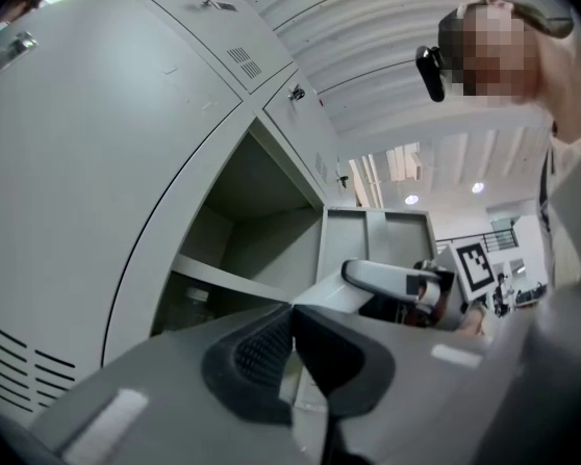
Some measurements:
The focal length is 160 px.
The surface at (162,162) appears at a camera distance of 10.0 centimetres.
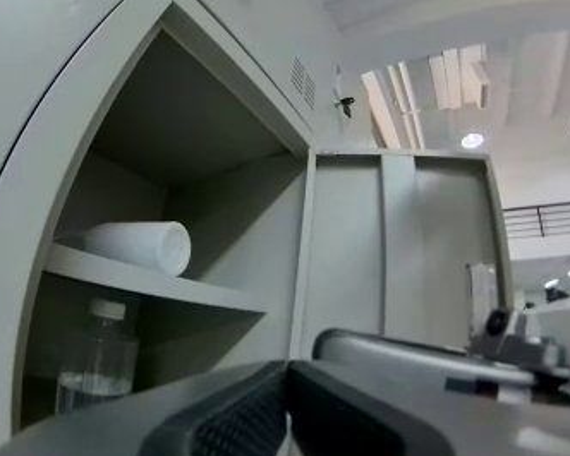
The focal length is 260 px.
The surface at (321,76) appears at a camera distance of 42.7 centimetres.
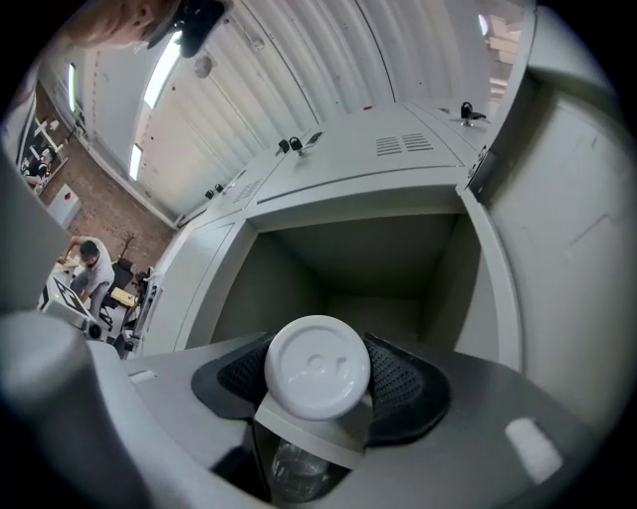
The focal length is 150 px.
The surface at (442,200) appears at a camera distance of 9.8 centimetres.
